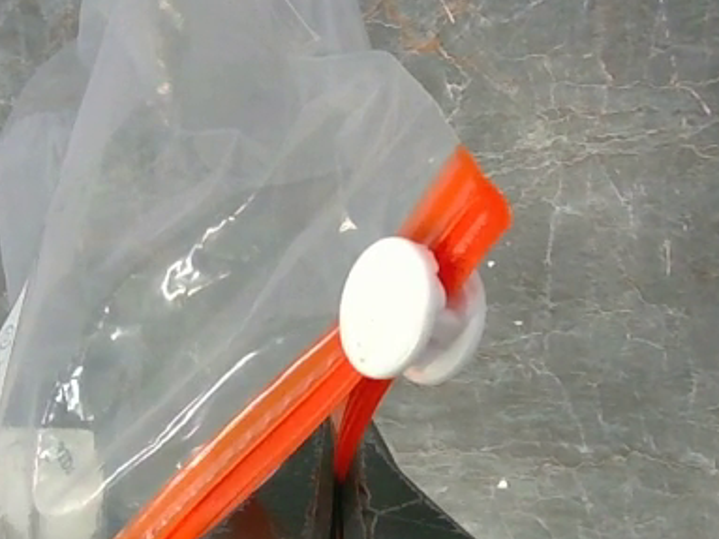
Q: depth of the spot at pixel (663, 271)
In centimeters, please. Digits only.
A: 26.2
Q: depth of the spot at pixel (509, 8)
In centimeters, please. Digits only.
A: 27.2
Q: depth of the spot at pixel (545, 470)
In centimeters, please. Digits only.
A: 30.0
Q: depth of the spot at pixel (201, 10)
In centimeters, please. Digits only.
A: 33.8
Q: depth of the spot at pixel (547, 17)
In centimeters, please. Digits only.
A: 26.6
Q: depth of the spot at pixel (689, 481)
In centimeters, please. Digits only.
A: 27.1
